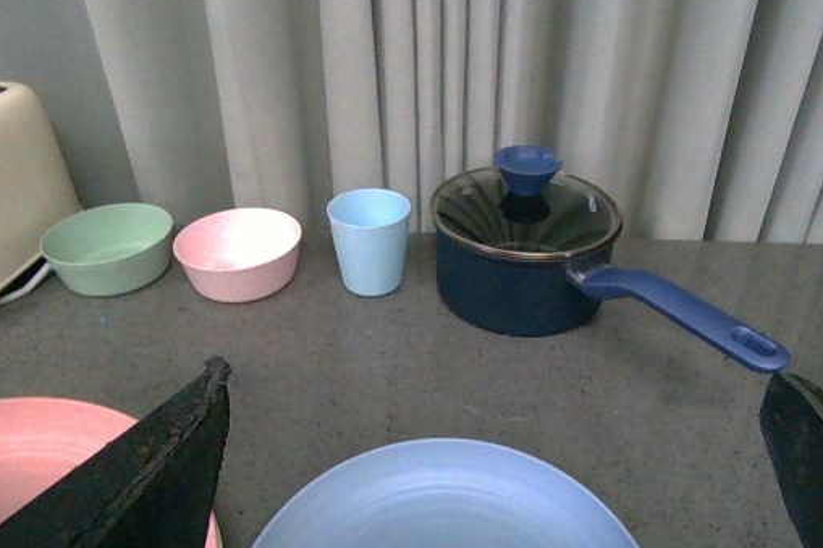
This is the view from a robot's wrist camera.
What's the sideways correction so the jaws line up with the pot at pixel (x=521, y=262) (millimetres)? Right 58 millimetres.
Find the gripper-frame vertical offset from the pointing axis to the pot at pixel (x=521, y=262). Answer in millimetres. Down 201 millimetres.
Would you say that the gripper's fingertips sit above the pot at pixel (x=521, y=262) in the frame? No.
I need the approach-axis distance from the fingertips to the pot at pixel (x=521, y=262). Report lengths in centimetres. 36.4 centimetres.
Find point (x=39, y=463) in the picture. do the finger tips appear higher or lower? Higher.
